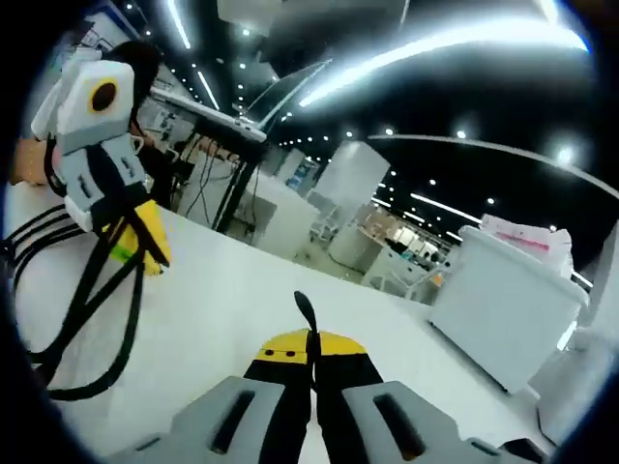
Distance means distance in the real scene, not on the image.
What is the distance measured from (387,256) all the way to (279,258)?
250.3 cm

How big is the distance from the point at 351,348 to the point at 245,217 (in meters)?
1.823

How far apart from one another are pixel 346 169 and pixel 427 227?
2803mm

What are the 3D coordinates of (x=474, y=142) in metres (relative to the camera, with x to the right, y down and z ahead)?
(2.140, -1.249, 2.042)

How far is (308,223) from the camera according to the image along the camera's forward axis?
1965mm

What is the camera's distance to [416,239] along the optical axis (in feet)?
15.615

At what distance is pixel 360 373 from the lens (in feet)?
0.205

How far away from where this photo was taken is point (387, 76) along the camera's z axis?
7.266 feet

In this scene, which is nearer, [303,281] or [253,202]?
[303,281]

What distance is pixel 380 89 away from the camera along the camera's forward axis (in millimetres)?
2586

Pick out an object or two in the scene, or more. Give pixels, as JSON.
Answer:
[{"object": "thin black Velcro strap", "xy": [305, 311]}, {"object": "white box", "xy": [508, 300]}]

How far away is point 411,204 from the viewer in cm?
506.8

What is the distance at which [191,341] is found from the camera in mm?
112

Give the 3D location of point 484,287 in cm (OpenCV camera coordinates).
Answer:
(38.1, 12.9, 35.1)

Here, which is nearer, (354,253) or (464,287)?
(464,287)

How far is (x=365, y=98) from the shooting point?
118.82 inches

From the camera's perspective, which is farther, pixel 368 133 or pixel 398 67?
pixel 368 133

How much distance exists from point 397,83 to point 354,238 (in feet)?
8.969
